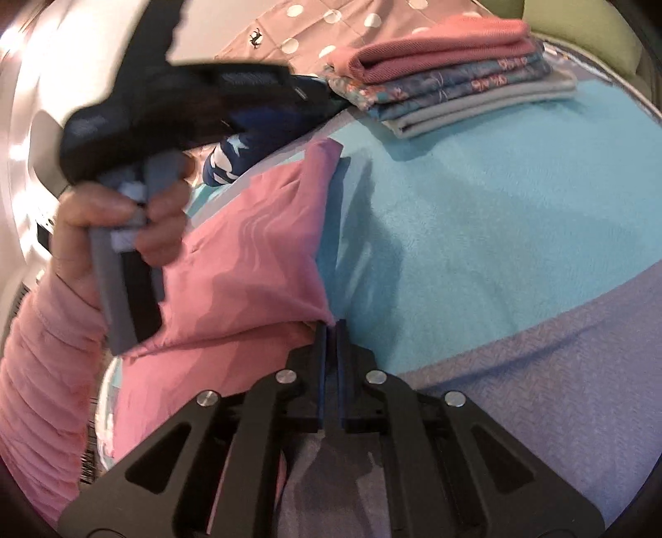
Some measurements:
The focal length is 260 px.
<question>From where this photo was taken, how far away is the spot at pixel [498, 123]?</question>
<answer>13.7 cm</answer>
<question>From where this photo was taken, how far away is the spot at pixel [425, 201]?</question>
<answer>13.4 cm</answer>
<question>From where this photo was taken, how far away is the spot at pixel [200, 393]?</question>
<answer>6.6 cm</answer>
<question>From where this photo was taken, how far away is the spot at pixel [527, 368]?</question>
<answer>6.4 cm</answer>
